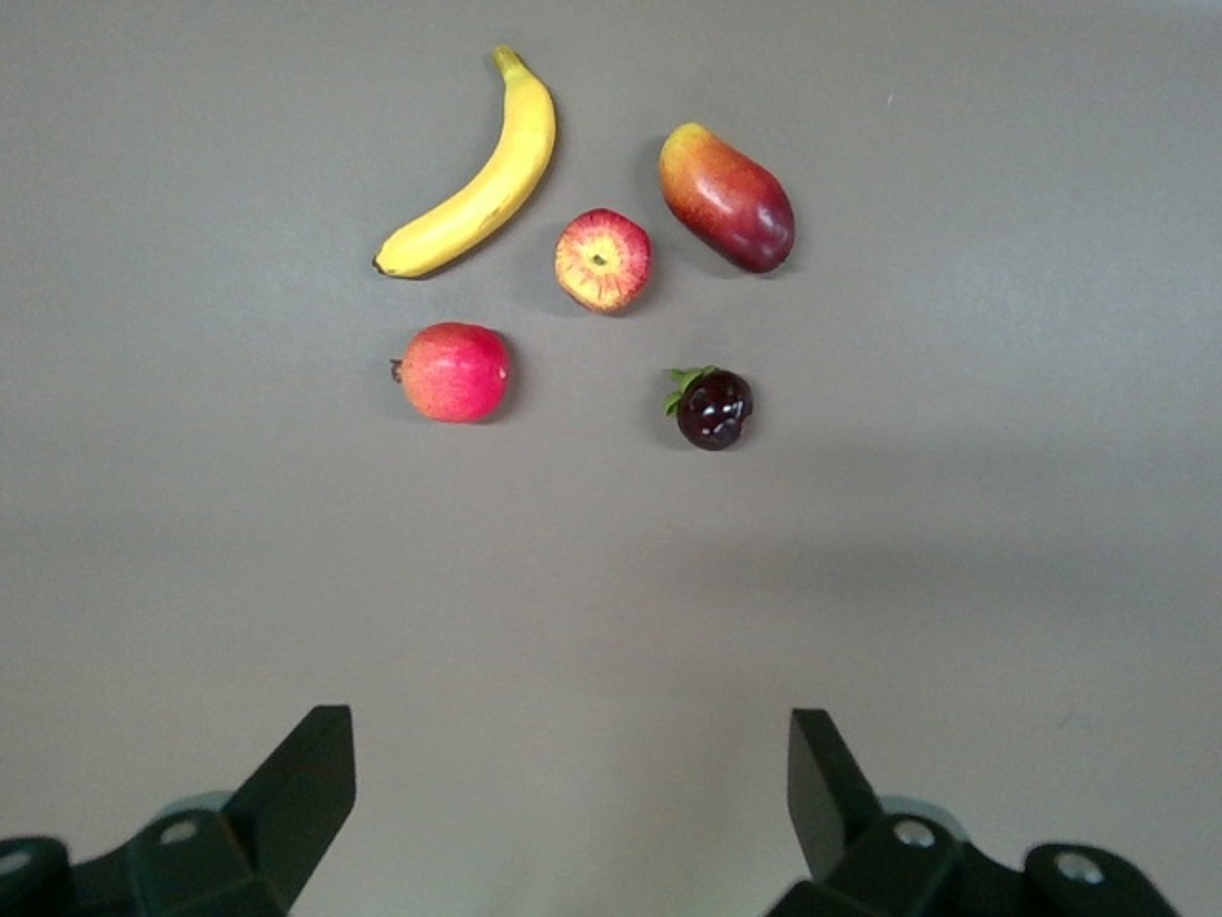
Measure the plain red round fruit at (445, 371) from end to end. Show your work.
True size ≈ 8.5 cm
Edges: (394, 371), (508, 371)
Apparent size = 508 − 394 = 114 px
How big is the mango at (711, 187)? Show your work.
True size ≈ 11.5 cm
Edges: (663, 151), (791, 247)
Apparent size = √((791 − 663)² + (247 − 151)²) = 160 px
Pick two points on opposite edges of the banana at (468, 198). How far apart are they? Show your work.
True size ≈ 16.5 cm
Edges: (426, 273), (538, 78)
Apparent size = √((538 − 426)² + (273 − 78)²) = 225 px
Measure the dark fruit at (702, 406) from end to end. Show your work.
True size ≈ 6.3 cm
Edges: (667, 399), (749, 416)
Apparent size = √((749 − 667)² + (416 − 399)²) = 84 px
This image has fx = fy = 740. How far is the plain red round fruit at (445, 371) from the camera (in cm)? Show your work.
Distance = focal length × true size ÷ apparent size = 740 × 8.5 ÷ 114 = 55.2 cm
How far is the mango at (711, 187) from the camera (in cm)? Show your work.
Distance = focal length × true size ÷ apparent size = 740 × 11.5 ÷ 160 = 53.2 cm
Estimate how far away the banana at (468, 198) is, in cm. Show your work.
Distance = focal length × true size ÷ apparent size = 740 × 16.5 ÷ 225 = 54.3 cm
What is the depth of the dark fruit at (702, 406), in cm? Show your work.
Distance = focal length × true size ÷ apparent size = 740 × 6.3 ÷ 84 = 55.5 cm
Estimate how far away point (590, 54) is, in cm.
55.8
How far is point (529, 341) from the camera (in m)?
0.591
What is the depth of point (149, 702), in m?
0.649
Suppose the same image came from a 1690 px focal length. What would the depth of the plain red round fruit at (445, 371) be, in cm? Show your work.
Distance = focal length × true size ÷ apparent size = 1690 × 8.5 ÷ 114 = 126.0 cm
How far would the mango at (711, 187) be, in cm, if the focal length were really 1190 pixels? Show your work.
Distance = focal length × true size ÷ apparent size = 1190 × 11.5 ÷ 160 = 85.5 cm
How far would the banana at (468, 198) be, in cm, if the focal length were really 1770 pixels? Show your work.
Distance = focal length × true size ÷ apparent size = 1770 × 16.5 ÷ 225 = 129.8 cm
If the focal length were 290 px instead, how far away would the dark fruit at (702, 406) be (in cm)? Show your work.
Distance = focal length × true size ÷ apparent size = 290 × 6.3 ÷ 84 = 21.8 cm
